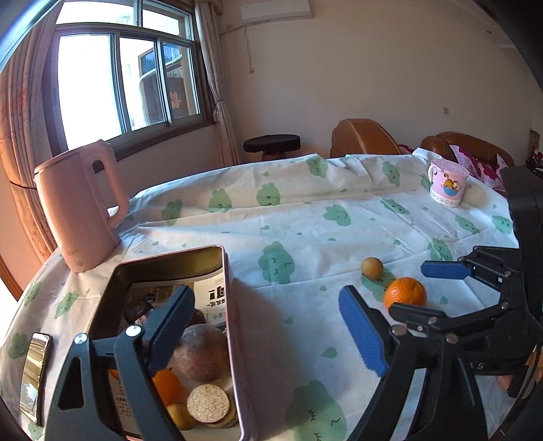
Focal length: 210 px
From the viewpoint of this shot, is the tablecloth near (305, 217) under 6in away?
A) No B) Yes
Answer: A)
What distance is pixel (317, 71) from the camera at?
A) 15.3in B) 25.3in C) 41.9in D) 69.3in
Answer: D)
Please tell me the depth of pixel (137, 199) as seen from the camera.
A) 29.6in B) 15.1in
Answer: B)
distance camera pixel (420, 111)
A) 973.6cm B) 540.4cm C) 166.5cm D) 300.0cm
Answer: C)
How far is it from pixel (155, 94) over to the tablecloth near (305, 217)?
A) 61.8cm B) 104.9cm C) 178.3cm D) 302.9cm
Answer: C)
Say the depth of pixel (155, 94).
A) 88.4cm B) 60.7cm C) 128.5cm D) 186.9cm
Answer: C)
